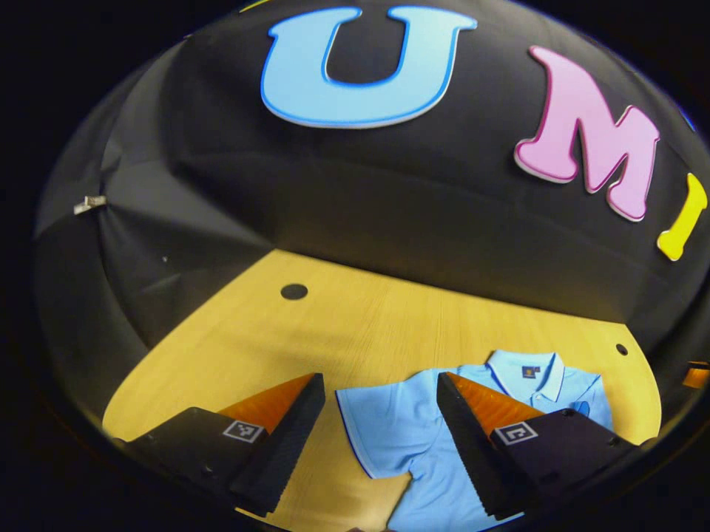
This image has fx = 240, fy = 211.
Of the wooden table near column 355, row 325 and the light blue polo shirt near column 392, row 436, nearest the camera position is the light blue polo shirt.
The distance separating the spot at pixel column 327, row 246 and the wooden table near column 355, row 325 is roughly 0.20 metres.
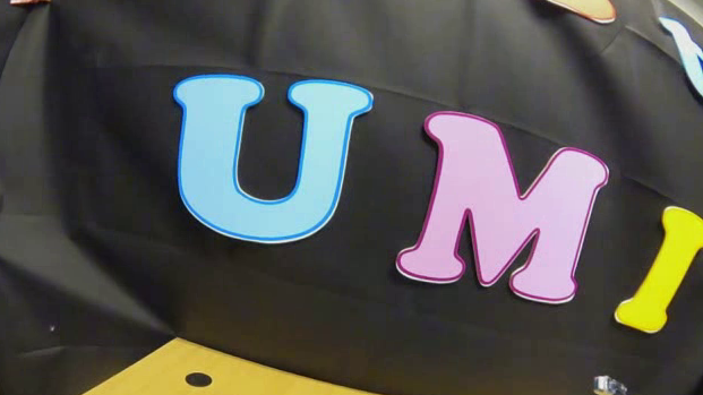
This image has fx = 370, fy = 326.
The distance separating the spot at pixel column 435, row 230 and the spot at pixel column 445, row 174 is roughly 0.10 metres.
